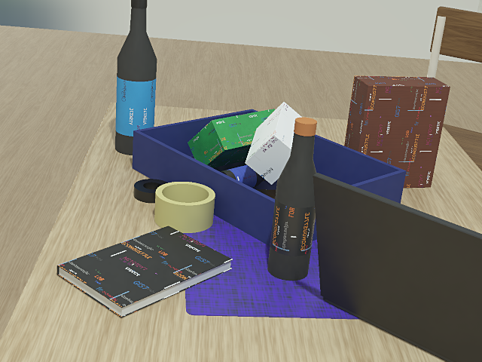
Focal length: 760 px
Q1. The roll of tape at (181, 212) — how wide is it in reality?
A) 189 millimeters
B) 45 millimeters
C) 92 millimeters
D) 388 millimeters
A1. C)

